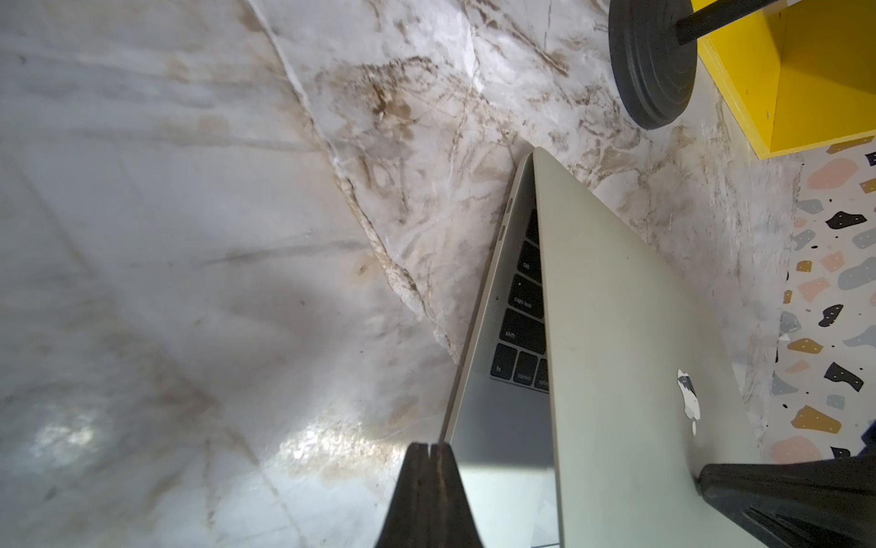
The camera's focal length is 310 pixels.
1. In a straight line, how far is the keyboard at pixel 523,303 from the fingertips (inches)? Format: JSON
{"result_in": 4.1}
